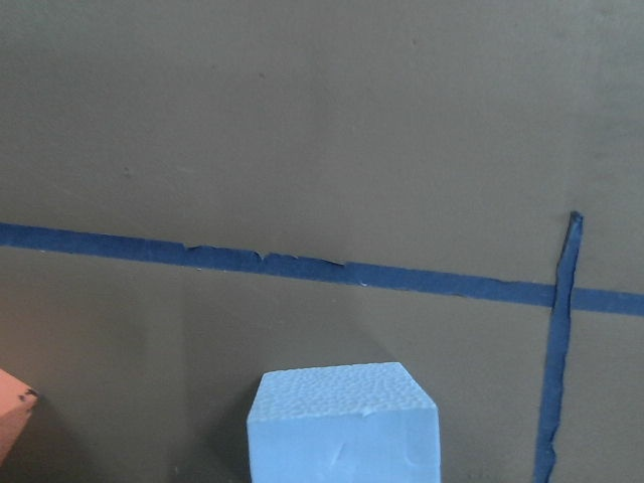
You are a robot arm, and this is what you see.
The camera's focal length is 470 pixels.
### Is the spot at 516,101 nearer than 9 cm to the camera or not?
no

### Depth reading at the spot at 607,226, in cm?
about 20.7 cm

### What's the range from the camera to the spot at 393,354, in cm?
about 20.4 cm

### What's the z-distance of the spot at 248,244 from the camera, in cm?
about 20.2 cm

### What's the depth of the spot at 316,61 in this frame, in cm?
about 20.2 cm

